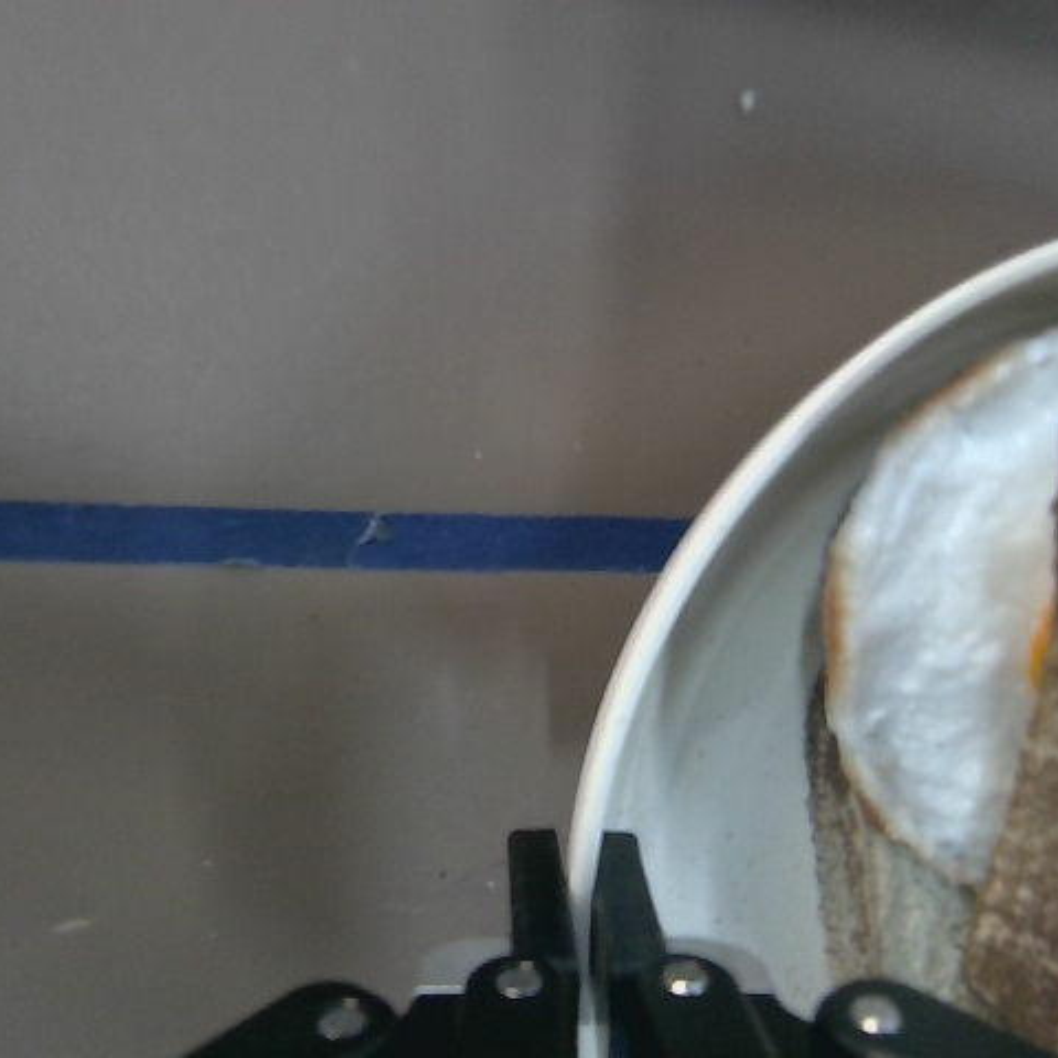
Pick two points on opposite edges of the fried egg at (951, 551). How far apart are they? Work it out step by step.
Real span ≈ 3.8 cm
Endpoints: (851, 509), (1050, 592)
Span in the image = √((1050 - 851)² + (592 - 509)²) = 216 px
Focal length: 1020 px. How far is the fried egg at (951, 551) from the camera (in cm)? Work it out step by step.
Depth = focal length × real span / span in the image = 1020 × 3.8 / 216 = 17.9 cm
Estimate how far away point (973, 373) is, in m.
0.180
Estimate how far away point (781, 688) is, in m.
0.196
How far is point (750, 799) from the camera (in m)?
0.195
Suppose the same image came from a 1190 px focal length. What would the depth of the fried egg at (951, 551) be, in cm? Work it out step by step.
Depth = focal length × real span / span in the image = 1190 × 3.8 / 216 = 20.9 cm
